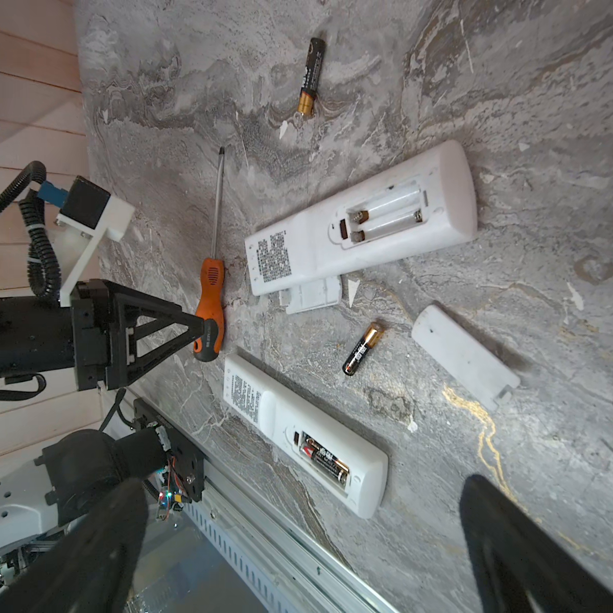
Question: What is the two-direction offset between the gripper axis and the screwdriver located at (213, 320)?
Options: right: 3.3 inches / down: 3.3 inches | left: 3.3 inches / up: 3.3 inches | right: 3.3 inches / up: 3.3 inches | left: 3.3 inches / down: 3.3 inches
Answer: left: 3.3 inches / down: 3.3 inches

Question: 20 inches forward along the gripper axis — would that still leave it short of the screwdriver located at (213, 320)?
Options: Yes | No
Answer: No

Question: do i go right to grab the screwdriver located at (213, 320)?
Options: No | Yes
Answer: No

